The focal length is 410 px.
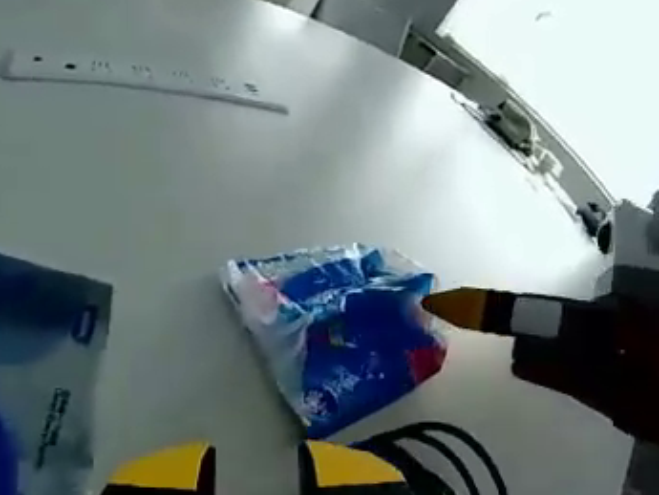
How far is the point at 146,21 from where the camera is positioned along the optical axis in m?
0.420

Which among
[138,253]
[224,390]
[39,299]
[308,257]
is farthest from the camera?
[308,257]

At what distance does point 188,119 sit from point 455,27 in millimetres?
2804

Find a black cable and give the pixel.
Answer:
[438,455]

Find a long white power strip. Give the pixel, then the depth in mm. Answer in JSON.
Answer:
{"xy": [140, 81], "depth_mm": 310}

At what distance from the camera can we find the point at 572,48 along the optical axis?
195.3 centimetres

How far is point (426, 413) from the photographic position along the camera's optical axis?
0.770 feet

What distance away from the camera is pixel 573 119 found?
2.036 m

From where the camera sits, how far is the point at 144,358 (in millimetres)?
160

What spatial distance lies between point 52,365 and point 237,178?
196 millimetres

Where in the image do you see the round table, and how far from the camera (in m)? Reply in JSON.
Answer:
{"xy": [207, 178], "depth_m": 0.268}

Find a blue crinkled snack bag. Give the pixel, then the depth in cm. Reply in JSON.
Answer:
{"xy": [339, 337], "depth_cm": 20.9}

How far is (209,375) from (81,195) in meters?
0.126

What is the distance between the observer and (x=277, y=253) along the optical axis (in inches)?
10.10

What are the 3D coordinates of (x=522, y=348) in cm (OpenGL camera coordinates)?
(12.2, -6.0, -22.5)

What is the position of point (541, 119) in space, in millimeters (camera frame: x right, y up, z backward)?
(1324, 779, -2148)

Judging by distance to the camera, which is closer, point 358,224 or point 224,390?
point 224,390

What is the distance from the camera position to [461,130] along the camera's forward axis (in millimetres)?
917

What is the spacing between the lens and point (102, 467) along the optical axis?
11.6 centimetres

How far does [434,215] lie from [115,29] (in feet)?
1.372

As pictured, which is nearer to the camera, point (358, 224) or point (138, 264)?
point (138, 264)
